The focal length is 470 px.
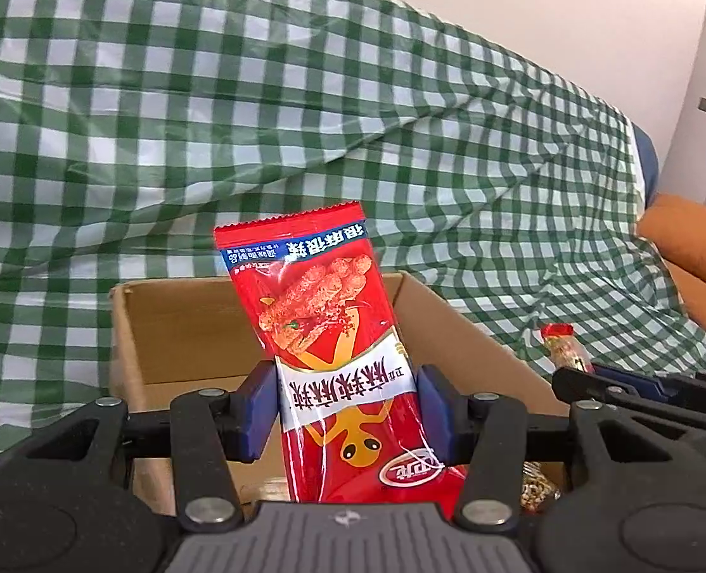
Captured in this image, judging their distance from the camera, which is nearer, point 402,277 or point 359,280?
point 359,280

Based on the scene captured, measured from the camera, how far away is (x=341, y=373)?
0.153 metres

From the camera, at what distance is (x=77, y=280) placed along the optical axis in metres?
0.485

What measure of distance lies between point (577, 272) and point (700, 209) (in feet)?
1.880

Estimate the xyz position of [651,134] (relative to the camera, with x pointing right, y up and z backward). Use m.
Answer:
(1.147, 0.565, -1.470)

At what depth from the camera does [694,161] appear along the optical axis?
2.367m

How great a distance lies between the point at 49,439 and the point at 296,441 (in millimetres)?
84

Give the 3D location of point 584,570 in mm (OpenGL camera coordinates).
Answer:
(29, -36, -46)

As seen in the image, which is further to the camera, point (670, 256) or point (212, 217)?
point (670, 256)

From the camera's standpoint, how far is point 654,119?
1.453 m

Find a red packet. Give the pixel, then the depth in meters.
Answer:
(327,342), 0.157 meters

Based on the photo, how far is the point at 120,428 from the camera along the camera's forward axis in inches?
3.27

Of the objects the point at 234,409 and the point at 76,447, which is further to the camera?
the point at 234,409

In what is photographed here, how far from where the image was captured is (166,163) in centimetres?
51.5

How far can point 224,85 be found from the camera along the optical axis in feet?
1.766

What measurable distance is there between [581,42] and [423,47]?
0.665 m

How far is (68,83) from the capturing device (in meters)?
0.430

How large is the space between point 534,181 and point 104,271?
0.807 m
